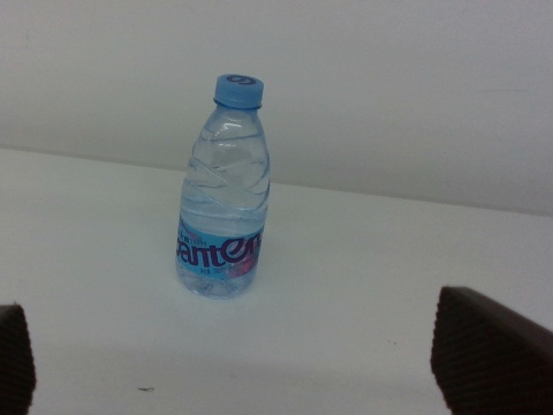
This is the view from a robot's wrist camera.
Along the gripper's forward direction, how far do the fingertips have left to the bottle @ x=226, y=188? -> 22.8 centimetres or so.
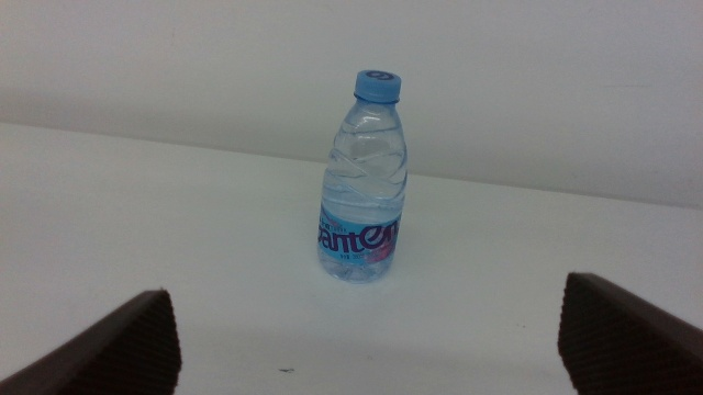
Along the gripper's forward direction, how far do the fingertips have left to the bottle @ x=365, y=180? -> 22.9 centimetres or so.
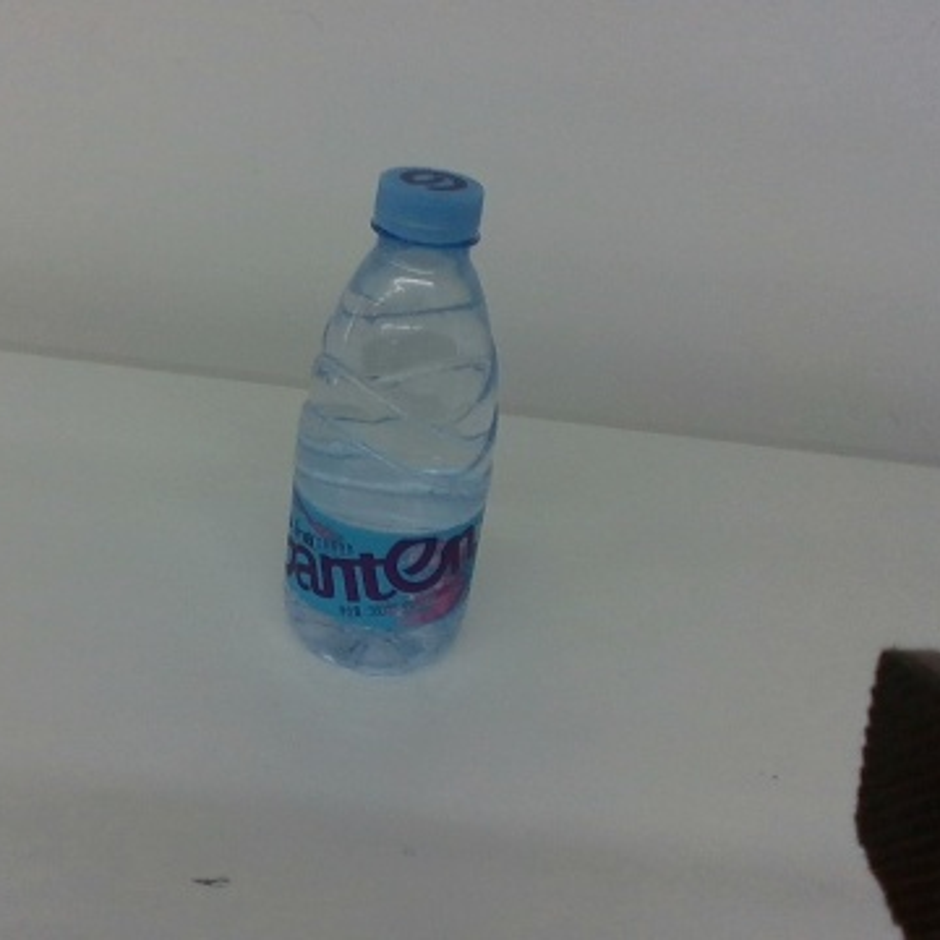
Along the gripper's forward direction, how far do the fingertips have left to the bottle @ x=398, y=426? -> 22.9 centimetres or so.
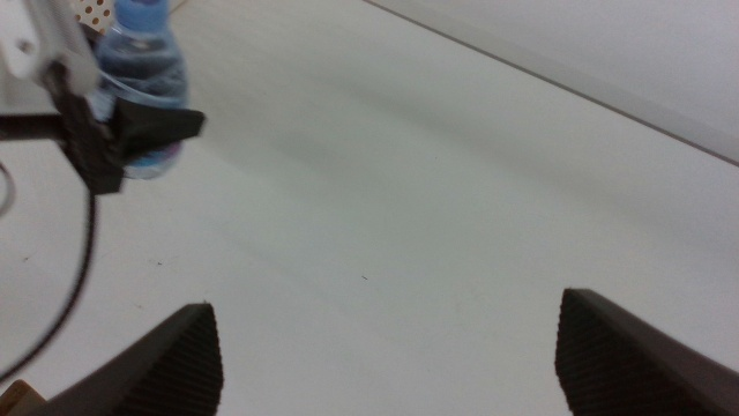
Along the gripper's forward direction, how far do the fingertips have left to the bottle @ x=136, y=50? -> 25.0 centimetres or so.
